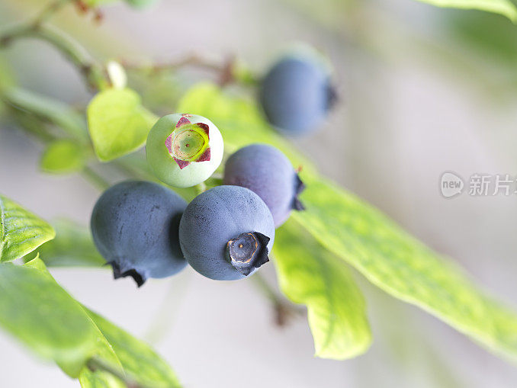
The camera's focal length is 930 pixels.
Between the blueberry at (139, 230) and the green leaf at (428, 280), what's the distance?
a. 16 mm b. 9 mm c. 30 mm d. 53 mm

d

hey which is further back, the berry cluster at (216, 211) or the green leaf at (428, 280)
a. the green leaf b. the berry cluster

a

The unripe green berry at (184, 149) — depth?
a. 65 mm b. 130 mm

b

Tell me how far into the scene the blueberry at (139, 230) sits, measured from the camera.
a. 141 mm b. 221 mm c. 345 mm d. 538 mm

a

depth from camera for the point at (232, 203)
a. 351 mm b. 133 mm c. 216 mm

b

Depth to the point at (8, 251), please.
a. 243 mm b. 73 mm c. 134 mm

c

